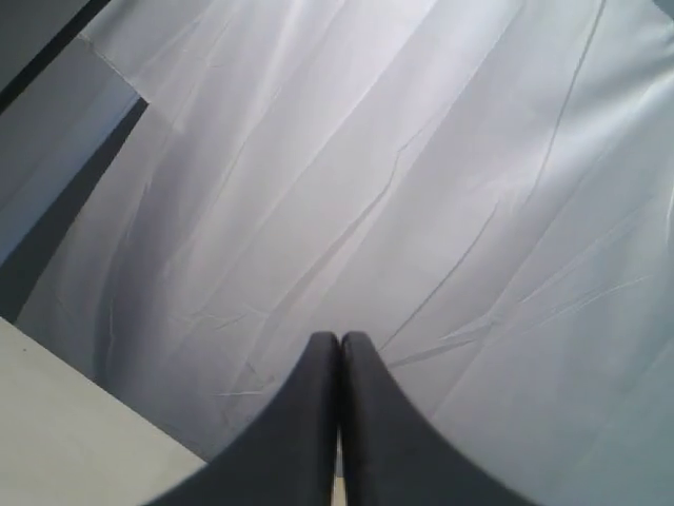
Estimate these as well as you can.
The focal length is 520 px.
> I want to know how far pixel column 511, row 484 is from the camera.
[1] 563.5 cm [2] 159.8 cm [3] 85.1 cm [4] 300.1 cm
[3] 85.1 cm
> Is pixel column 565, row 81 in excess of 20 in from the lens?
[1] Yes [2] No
[1] Yes
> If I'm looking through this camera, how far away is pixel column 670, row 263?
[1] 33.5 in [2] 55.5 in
[1] 33.5 in
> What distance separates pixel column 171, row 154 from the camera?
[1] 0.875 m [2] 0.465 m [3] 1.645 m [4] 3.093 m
[1] 0.875 m
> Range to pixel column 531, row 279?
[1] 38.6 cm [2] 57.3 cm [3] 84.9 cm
[3] 84.9 cm
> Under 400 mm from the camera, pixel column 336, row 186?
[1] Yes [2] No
[2] No
